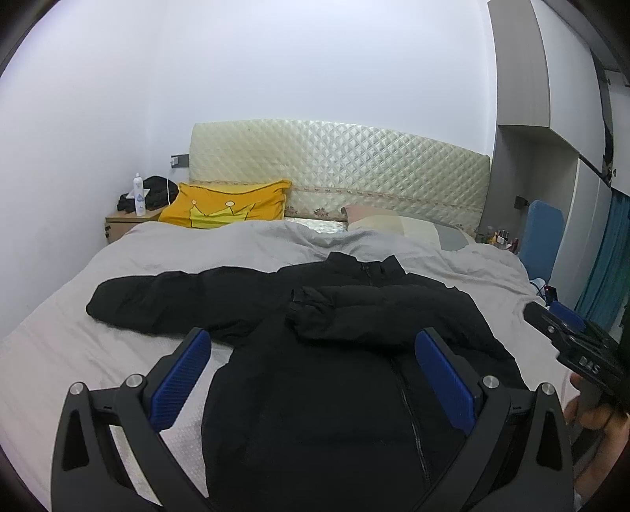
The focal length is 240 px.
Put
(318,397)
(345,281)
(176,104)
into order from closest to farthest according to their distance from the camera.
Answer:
(318,397) → (345,281) → (176,104)

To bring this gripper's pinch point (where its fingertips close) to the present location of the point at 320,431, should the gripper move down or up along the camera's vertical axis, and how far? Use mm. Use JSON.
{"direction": "down", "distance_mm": 170}

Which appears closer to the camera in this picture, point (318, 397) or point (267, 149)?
point (318, 397)

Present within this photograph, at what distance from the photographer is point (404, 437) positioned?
0.221 m

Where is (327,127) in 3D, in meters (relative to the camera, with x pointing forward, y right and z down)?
(1.083, 0.072, -0.661)

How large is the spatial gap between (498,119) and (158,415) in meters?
1.697

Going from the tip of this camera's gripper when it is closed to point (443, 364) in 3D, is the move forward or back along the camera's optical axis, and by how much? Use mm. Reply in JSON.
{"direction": "back", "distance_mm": 52}

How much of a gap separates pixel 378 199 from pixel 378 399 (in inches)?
42.07

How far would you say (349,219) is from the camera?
3.504ft

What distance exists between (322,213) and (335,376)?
100.5 cm

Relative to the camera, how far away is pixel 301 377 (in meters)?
0.321

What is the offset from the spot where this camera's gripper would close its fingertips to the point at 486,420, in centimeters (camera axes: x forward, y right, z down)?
(-8.5, 5.1, 1.2)

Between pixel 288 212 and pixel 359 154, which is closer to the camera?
pixel 359 154

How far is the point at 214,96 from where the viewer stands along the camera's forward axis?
1.080m

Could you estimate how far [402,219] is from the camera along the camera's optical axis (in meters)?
1.006

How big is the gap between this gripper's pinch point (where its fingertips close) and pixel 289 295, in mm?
381

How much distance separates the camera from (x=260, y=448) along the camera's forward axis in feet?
0.689

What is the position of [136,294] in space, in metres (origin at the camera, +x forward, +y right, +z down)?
(0.434, -0.393, 0.077)

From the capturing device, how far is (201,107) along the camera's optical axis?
1109mm

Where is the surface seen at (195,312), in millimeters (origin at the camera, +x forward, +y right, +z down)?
(412, -220, 98)

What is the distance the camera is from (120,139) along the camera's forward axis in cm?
97.4

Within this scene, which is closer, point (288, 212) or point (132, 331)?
point (132, 331)

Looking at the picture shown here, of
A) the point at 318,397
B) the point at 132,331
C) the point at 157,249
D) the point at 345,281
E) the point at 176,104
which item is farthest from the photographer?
the point at 176,104

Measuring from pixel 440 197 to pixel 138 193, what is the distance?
5.208 feet

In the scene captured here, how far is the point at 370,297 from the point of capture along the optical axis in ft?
1.456

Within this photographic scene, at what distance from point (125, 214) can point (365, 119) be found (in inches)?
55.47

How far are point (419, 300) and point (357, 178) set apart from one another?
2.909 ft
